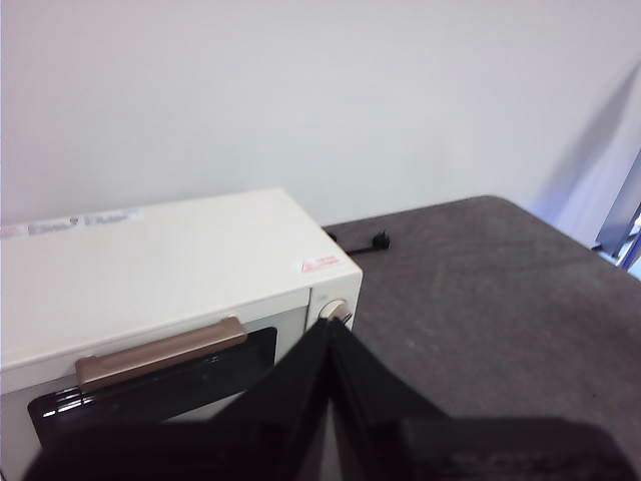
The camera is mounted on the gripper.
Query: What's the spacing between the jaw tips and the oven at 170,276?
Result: ~0.354 m
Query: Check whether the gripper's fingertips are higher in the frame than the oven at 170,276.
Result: no
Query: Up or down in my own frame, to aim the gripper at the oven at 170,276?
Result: down
